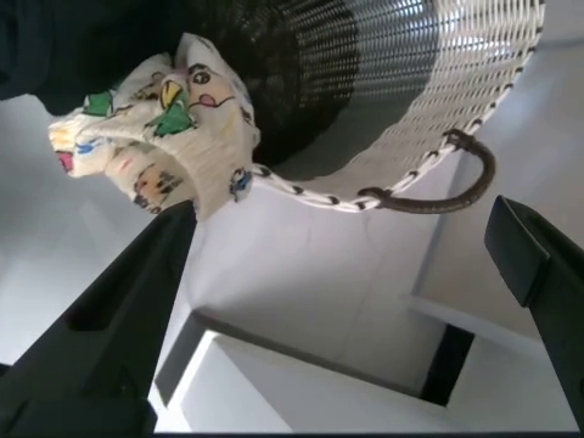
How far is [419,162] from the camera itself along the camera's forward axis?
396mm

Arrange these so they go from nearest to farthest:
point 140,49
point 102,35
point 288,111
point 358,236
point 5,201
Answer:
point 102,35, point 140,49, point 5,201, point 288,111, point 358,236

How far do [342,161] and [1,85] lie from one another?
0.37m

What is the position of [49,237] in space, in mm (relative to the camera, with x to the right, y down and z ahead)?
(-384, 30, 634)

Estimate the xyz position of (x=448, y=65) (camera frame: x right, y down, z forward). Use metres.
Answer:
(0.226, -0.223, 0.551)

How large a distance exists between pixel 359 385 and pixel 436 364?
42.2 centimetres

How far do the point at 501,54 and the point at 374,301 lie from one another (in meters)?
0.69

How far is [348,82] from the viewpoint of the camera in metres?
0.70

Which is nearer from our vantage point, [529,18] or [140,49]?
[140,49]

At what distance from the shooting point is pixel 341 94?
2.298 ft

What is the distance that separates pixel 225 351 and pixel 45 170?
39.7cm

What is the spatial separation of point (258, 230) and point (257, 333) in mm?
226

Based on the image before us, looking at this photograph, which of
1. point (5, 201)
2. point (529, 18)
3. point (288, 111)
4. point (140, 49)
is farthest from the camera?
point (288, 111)

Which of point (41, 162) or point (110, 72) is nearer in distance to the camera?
point (110, 72)

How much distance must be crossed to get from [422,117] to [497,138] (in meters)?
0.70

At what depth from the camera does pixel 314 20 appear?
0.70 metres

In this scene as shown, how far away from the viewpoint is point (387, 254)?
1.02 metres

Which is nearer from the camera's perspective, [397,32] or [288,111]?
[397,32]

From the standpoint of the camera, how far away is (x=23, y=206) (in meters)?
0.61

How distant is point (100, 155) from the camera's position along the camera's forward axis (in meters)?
0.22

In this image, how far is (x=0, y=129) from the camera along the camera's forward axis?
580 millimetres

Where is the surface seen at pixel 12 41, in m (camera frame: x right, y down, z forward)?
(-0.161, -0.102, 0.231)

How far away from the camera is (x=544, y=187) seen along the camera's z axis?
3.060ft
